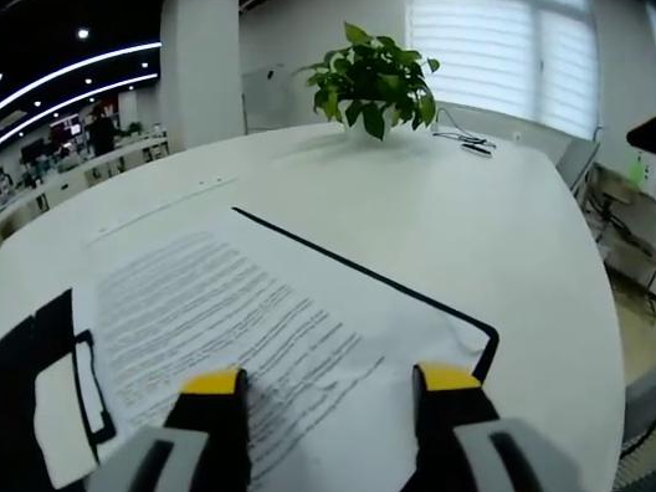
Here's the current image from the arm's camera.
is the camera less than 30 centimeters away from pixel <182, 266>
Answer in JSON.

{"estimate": true}

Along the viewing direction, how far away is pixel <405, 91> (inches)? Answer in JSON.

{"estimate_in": 21.1}

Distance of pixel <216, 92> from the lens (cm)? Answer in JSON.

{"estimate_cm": 220.4}

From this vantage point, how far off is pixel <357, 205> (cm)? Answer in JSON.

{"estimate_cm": 31.6}

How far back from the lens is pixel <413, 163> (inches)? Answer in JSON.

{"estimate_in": 20.2}

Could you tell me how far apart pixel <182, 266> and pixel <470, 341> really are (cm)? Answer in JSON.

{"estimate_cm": 22.0}

